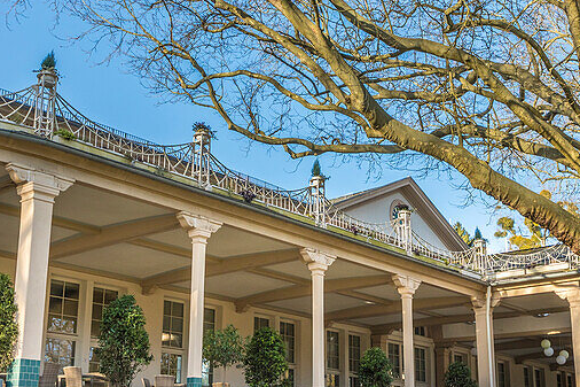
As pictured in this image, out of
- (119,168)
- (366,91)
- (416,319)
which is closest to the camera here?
(366,91)

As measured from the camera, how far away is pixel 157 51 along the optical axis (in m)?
10.7

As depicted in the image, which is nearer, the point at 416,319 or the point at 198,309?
the point at 198,309

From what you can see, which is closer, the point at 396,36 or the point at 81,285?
the point at 396,36

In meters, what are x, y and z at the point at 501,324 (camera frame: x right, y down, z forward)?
(7.25, 4.42, 27.85)

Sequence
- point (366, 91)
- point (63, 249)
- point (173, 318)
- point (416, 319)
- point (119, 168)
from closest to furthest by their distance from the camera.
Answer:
point (366, 91)
point (119, 168)
point (63, 249)
point (173, 318)
point (416, 319)

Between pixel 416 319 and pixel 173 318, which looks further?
pixel 416 319

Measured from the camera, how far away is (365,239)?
1984 cm

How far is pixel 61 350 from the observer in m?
19.7

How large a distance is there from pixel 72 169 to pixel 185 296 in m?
9.82

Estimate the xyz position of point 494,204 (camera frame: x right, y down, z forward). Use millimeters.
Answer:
(3141, 168, 12284)

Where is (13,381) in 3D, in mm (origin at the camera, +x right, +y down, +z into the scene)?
(-3998, 2688, 12245)

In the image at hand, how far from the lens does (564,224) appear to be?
34.6ft

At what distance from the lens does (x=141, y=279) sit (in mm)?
21676

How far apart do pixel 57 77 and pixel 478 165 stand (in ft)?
24.2

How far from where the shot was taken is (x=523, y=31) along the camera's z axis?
10.6 metres

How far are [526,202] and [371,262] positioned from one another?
1007 cm

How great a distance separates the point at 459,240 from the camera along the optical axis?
29.5 meters

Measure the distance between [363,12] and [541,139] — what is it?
4228 mm

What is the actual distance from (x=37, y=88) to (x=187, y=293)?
1048cm

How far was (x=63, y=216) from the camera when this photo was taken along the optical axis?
647 inches

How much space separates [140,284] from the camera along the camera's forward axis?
21.8 metres

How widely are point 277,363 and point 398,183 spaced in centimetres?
1091
